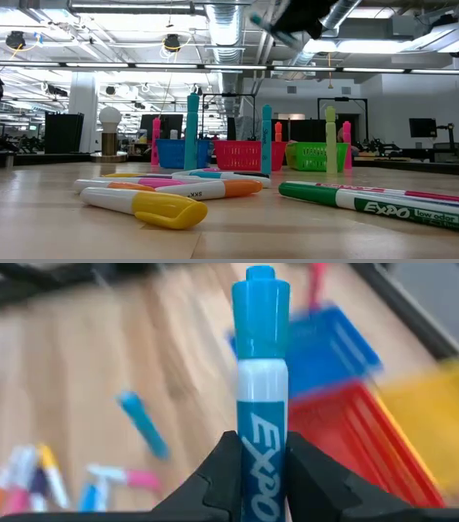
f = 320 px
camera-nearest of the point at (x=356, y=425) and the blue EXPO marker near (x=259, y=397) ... The blue EXPO marker near (x=259, y=397).
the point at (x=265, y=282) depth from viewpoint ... 8.9 centimeters.
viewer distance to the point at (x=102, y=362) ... 46.1 centimeters.
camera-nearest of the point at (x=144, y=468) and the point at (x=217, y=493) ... The point at (x=217, y=493).
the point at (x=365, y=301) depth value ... 49.3 centimeters.
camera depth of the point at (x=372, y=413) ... 33.4 centimeters.
